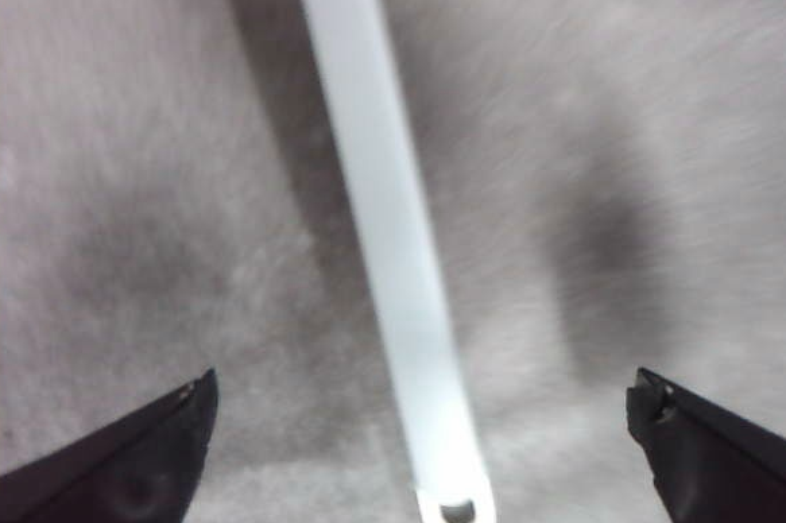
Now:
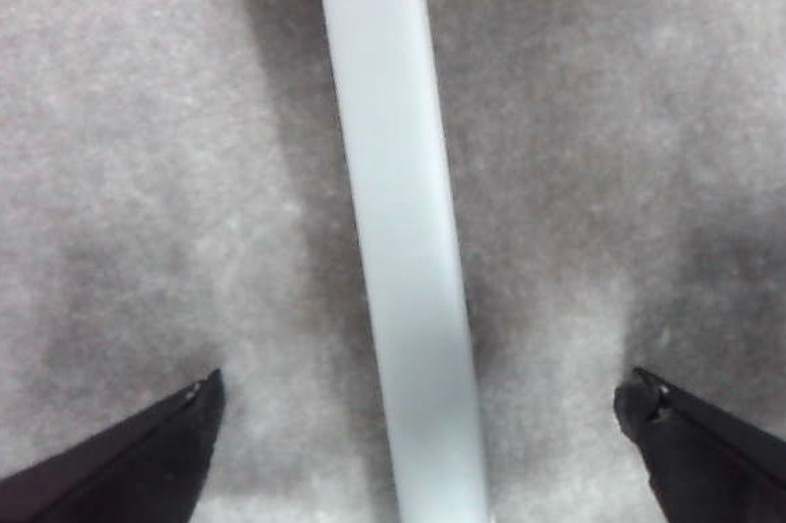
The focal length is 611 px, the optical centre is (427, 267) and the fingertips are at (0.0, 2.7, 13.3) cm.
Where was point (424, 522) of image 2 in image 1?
[428, 461]
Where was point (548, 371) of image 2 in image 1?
[509, 345]
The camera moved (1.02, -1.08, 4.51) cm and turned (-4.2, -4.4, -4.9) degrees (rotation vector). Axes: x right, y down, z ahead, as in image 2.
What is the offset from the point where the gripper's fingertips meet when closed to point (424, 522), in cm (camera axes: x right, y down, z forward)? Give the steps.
Same point in image 1: (428, 461)
Lens distortion: small
Corrected for the turn = (428, 461) rotated by (4.2, 4.4, 4.9) degrees = (460, 414)
Shift in y = 414 - 522 = -108 px
Pixels from centre = 414 - 267 = 147 px
Depth = (focal length × move down - pixels from centre × move ahead) / shift = (611 × (-1.08) - 147 × 4.51) / (-108) = (-659.88 - 662.97) / (-108) = -1322.85 / (-108) = 12.2 cm
Right of the camera = (x - centre x) × depth / focal length = (424 - 427) × 12.2 / 611 = -0.1 cm
Down from the camera = (y - centre y) × depth / focal length = (522 - 267) × 12.2 / 611 = 5.1 cm
From the fingertips = (right, down, depth) - fingertips = (-0.1, 5.1, 12.2) - (0.0, 2.7, 13.3) = (-0.1, 2.4, -1.1) cm
Is that point where the fingertips would close? no
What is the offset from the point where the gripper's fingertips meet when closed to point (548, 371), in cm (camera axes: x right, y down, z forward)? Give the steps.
Same point in image 1: (509, 345)
Lens distortion: small
Corrected for the turn = (509, 345) rotated by (4.2, 4.4, 4.9) degrees = (551, 309)
Shift in y = 309 - 371 = -62 px
Pixels from centre = 309 - 267 = 42 px
Depth = (focal length × move down - pixels from centre × move ahead) / shift = (611 × (-1.08) - 42 × 4.51) / (-62) = (-659.88 - 189.42) / (-62) = -849.3 / (-62) = 13.7 cm
Right of the camera = (x - centre x) × depth / focal length = (548 - 427) × 13.7 / 611 = 2.7 cm
Down from the camera = (y - centre y) × depth / focal length = (371 - 267) × 13.7 / 611 = 2.3 cm
From the fingertips = (right, down, depth) - fingertips = (2.7, 2.3, 13.7) - (0.0, 2.7, 13.3) = (2.7, -0.4, 0.4) cm
Is that point where the fingertips would close? maybe
